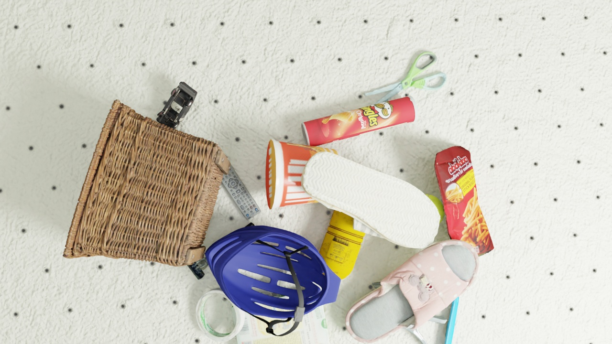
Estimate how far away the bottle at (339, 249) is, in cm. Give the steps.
Opposite edges: (351, 217), (332, 271)
Physical span across the view ≈ 10.6 cm
Span in the image = √((351 − 332)² + (271 − 217)²) = 57 px
Focal length ≈ 440 px
Depth = focal length × physical span / span in the image = 440 × 10.6 / 57 = 81.8 cm
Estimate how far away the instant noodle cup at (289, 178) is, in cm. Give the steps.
Opposite edges: (266, 153), (337, 153)
Physical span across the view ≈ 12.8 cm
Span in the image = 337 − 266 = 71 px
Depth = focal length × physical span / span in the image = 440 × 12.8 / 71 = 79.3 cm
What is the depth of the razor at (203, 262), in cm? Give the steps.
Opposite edges: (190, 269), (254, 225)
Physical span across the view ≈ 14.6 cm
Span in the image = √((254 − 190)² + (269 − 225)²) = 78 px
Depth = focal length × physical span / span in the image = 440 × 14.6 / 78 = 82.4 cm
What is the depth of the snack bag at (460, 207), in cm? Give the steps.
Opposite edges: (452, 146), (479, 255)
Physical span across the view ≈ 21.3 cm
Span in the image = √((479 − 452)² + (255 − 146)²) = 112 px
Depth = focal length × physical span / span in the image = 440 × 21.3 / 112 = 83.7 cm
